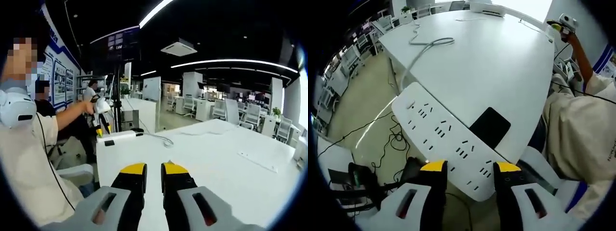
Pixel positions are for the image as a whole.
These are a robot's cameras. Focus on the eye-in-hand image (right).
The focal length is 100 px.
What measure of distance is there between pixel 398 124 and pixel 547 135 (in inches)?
46.93

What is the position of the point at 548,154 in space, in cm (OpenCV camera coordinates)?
(29.4, 14.6, 26.7)

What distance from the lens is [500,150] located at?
14.4 centimetres

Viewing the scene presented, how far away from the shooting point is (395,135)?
2.708ft

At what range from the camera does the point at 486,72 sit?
206 millimetres

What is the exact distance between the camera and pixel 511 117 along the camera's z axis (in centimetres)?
16.7

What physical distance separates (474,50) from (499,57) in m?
0.072

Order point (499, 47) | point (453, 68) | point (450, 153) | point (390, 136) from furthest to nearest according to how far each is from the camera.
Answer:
point (390, 136) → point (499, 47) → point (453, 68) → point (450, 153)

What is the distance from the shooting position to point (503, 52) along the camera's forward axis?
0.844ft

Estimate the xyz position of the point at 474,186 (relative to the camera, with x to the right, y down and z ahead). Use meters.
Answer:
(0.007, 0.094, 0.110)

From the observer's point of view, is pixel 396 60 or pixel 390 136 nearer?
pixel 396 60

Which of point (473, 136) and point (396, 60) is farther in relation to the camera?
point (396, 60)

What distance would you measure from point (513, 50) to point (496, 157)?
344 mm

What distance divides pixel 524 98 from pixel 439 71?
19.0 cm

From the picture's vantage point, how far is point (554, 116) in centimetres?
29.6

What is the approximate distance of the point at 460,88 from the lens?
18.2 cm

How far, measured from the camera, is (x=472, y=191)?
4.22 inches
